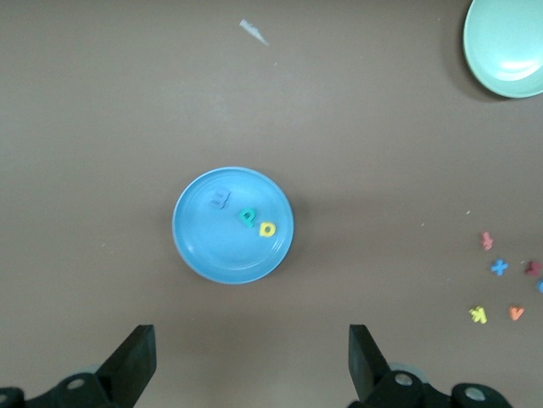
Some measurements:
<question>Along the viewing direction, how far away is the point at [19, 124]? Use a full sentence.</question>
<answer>In camera coordinates, the point at [19, 124] has a depth of 51.6 centimetres.</answer>
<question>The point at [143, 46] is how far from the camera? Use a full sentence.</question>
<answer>The camera depth at the point at [143, 46] is 50.5 centimetres.</answer>
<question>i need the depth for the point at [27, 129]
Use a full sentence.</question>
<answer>As far as I can tell, the point at [27, 129] is 51.8 centimetres from the camera.</answer>
